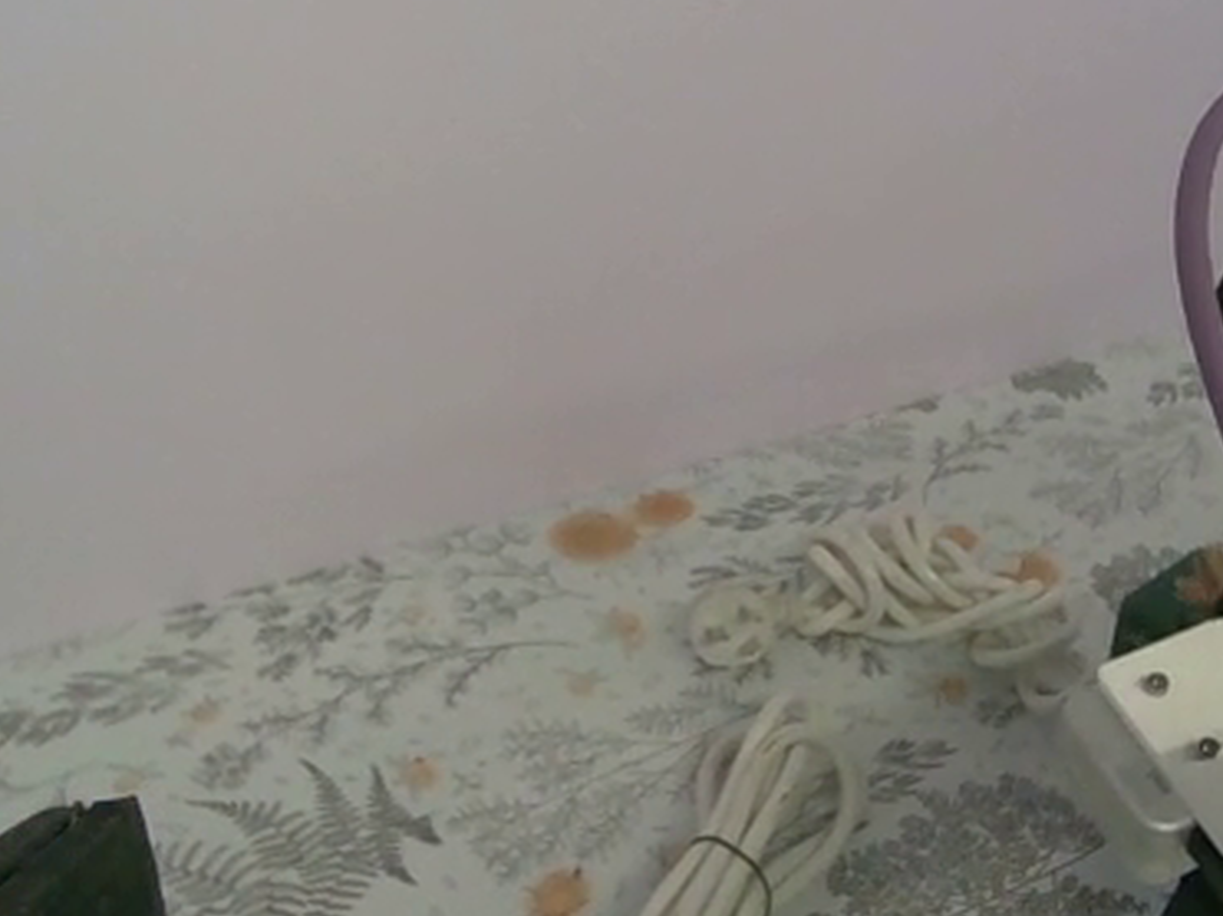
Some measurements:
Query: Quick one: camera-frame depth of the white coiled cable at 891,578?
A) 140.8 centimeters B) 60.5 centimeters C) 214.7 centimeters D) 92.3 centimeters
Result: B
